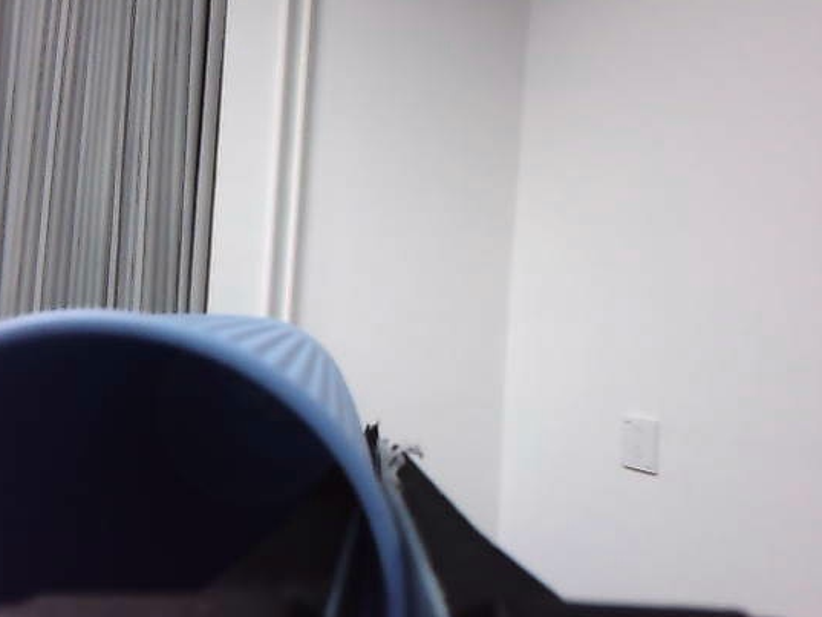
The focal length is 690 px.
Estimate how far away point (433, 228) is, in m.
1.50
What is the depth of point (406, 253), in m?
1.49
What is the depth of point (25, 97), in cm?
156.6
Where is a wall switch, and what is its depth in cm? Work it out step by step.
Position in the image: (642, 441)
Edges: (640, 415), (640, 472)
Span in pixels = 472 - 415 = 57 px
Actual span ~ 10.2 cm
Distance = focal length * actual span / span in pixels = 690 * 10.2 / 57 = 123.5 cm
